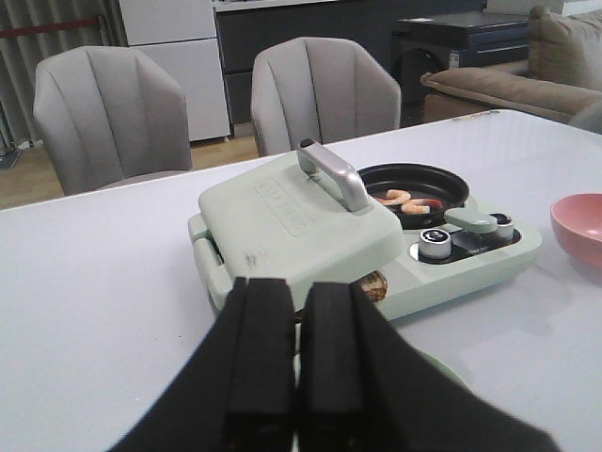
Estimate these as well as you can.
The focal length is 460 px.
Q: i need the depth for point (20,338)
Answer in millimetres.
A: It's roughly 516 millimetres from the lens.
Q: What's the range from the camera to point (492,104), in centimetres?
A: Approximately 168.5 centimetres.
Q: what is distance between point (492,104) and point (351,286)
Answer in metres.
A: 1.755 metres or so.
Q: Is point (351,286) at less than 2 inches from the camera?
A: no
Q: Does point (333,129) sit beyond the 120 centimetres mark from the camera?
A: yes
